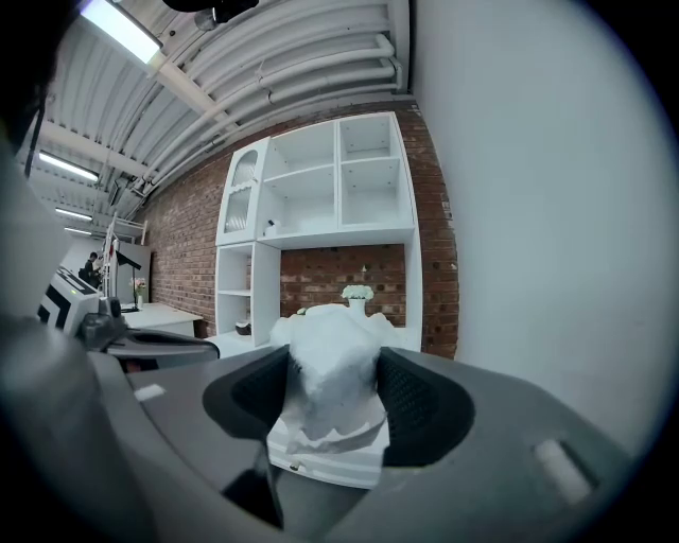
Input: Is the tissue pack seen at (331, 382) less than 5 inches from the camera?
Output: Yes.
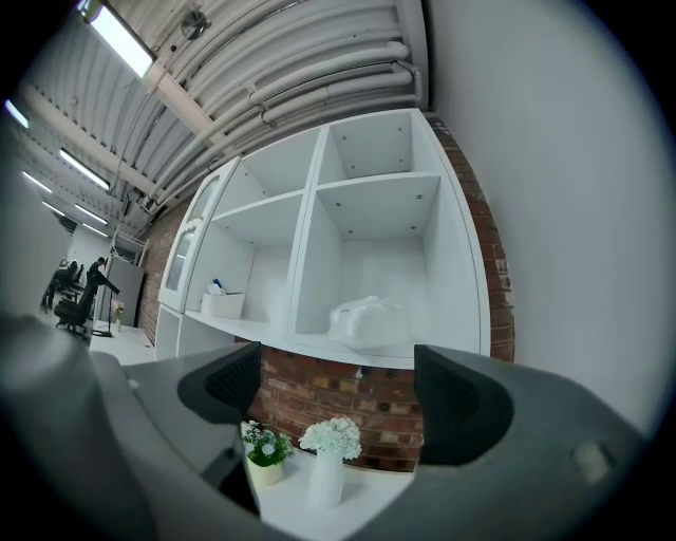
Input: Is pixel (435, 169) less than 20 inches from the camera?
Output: Yes.
